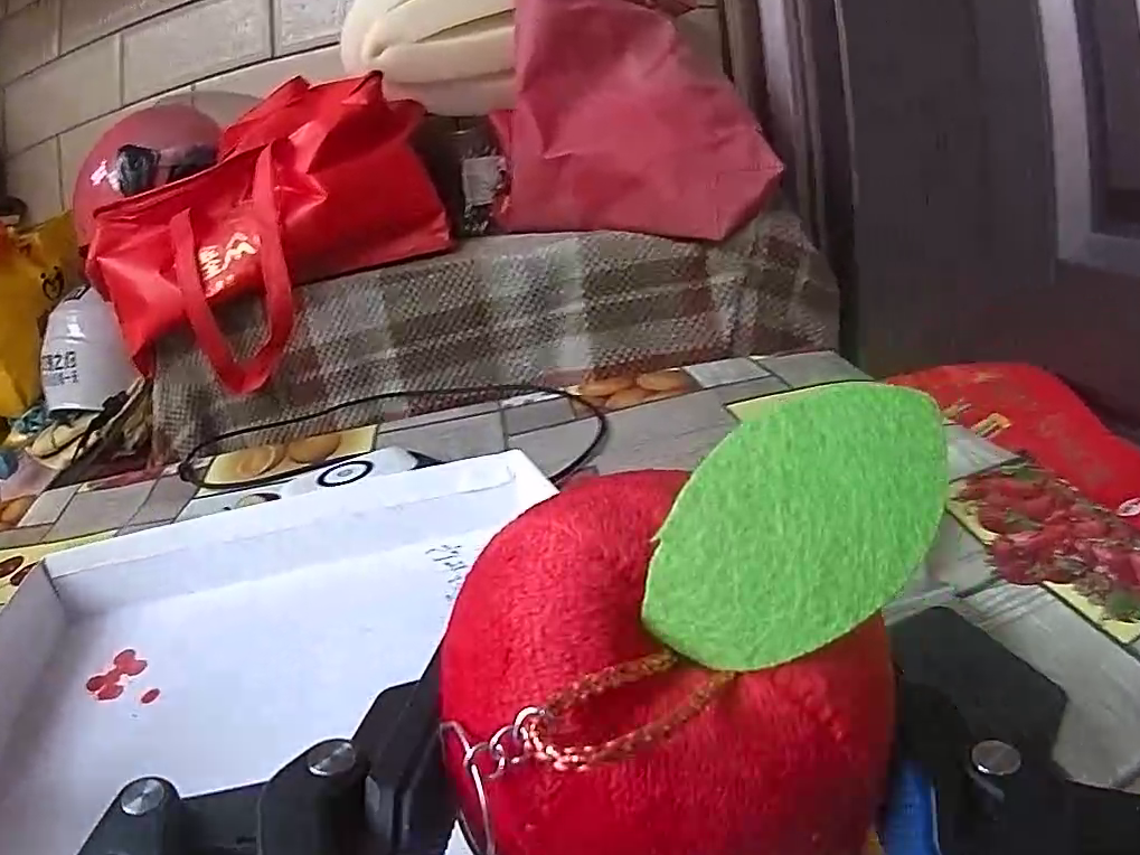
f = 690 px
- So how far away from us is the green felt leaf in this picture?
[a] 6 inches [b] 3 inches
- [b] 3 inches
- So how far away from us is the red plush apple in this picture?
[a] 2 inches [b] 3 inches
- [b] 3 inches
- So how far away from us is the white tray in this picture?
[a] 20 inches [b] 10 inches
- [b] 10 inches
- Before I do anything, I need to know how wide the green felt leaf is.
[a] 1 inch [b] 4 inches [c] 2 inches
- [a] 1 inch
- Work out how far the red plush apple @ [672, 694] is from the green felt leaf @ [795, 526]. Give it in inches.
- 1 inch.
